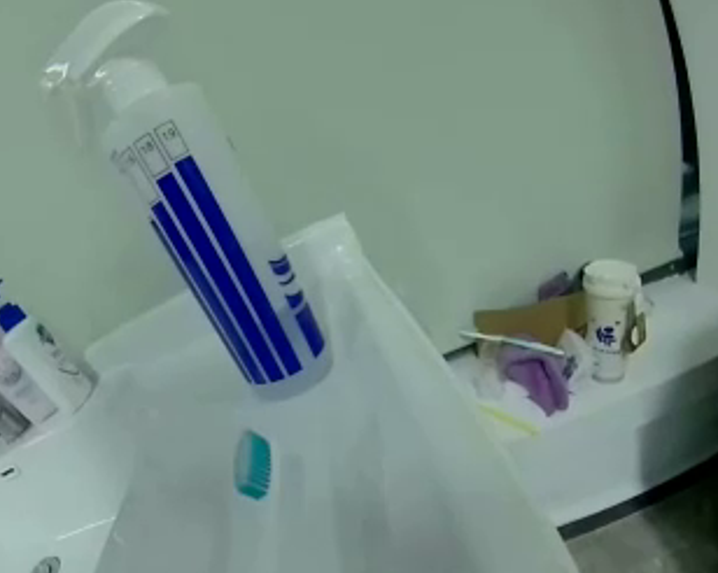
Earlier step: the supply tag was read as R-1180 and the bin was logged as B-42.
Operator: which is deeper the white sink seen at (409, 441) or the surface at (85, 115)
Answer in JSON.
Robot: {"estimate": "surface at (85, 115)"}
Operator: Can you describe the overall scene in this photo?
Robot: The photo shows a tilted view of a white washroom-style area with a pale wall behind it. A pump or spray bottle and a brush head are in the foreground, with more bottles at the left edge. On a white ledge to the right are a white lidded cup, brown cardboard and a crumpled purple item.
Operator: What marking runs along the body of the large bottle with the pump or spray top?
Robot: Dark blue stripes
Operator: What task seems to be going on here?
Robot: Someone or a robot seems to be handling or tidying toiletries around a sink.
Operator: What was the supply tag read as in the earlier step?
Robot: The supply tag was read as R-1180.
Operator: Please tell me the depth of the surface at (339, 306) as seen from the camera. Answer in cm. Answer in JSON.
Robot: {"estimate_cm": 27.5}
